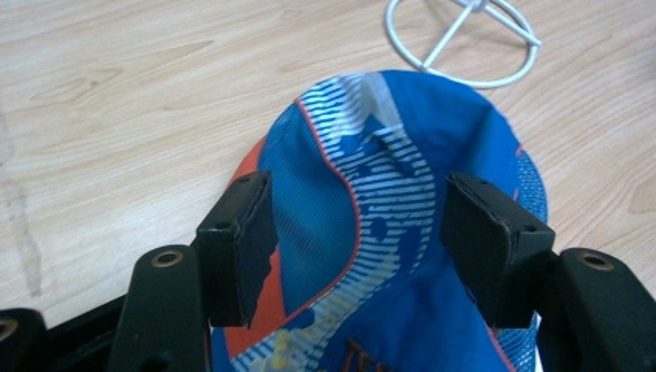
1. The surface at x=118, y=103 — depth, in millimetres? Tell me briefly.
Depth: 238 mm.
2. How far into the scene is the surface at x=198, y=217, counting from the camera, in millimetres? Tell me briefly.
Maybe 205 mm.
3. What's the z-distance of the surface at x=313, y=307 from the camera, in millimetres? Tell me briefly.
Close to 154 mm.
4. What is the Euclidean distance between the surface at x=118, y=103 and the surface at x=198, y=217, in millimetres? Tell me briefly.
Around 111 mm, point to point.
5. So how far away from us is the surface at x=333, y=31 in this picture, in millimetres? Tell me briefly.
About 292 mm.
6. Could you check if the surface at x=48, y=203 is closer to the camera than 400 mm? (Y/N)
Y
